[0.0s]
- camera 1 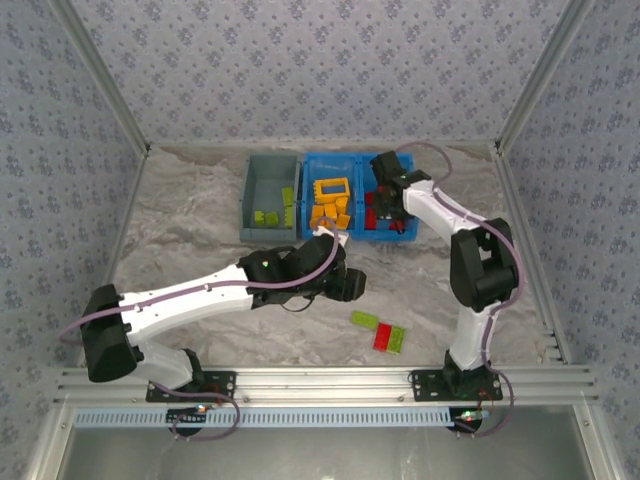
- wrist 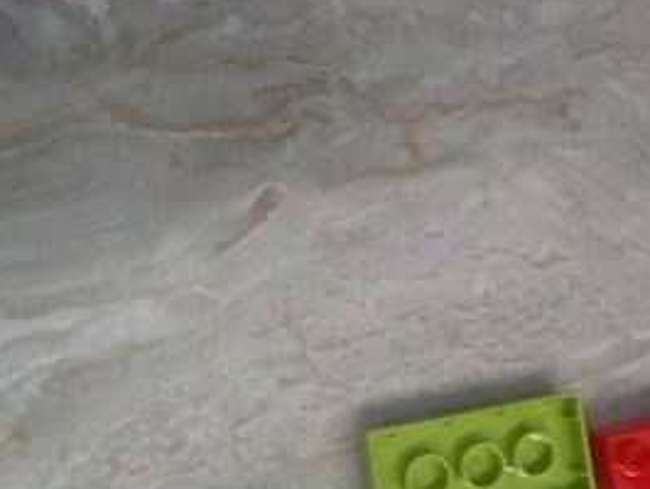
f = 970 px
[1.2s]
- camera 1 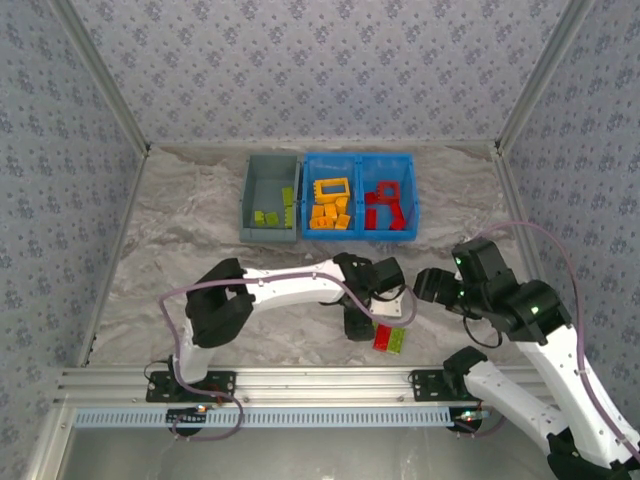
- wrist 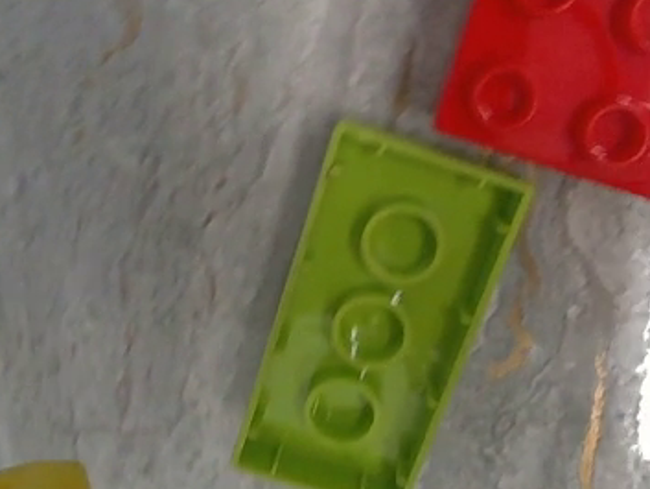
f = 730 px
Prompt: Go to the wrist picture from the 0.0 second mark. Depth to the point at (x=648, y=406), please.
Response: 29.1 cm

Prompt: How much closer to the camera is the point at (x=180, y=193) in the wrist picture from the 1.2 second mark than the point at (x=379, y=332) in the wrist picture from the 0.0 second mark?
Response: 14.9 cm

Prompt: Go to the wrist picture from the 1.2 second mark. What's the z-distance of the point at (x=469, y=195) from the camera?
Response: 11.2 cm

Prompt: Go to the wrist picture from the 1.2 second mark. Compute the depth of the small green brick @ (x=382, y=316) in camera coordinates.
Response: 12.0 cm

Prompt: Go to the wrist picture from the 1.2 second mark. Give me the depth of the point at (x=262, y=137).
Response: 12.4 cm

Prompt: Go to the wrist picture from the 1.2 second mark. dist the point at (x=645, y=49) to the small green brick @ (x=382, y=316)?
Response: 5.8 cm

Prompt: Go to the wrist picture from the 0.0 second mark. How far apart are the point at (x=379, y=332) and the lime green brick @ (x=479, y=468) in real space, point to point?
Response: 4.7 cm

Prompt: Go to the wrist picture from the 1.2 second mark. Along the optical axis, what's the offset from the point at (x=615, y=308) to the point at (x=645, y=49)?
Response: -3.4 cm

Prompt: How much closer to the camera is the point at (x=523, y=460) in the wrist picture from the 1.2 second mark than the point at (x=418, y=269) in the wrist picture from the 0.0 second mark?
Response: 14.6 cm

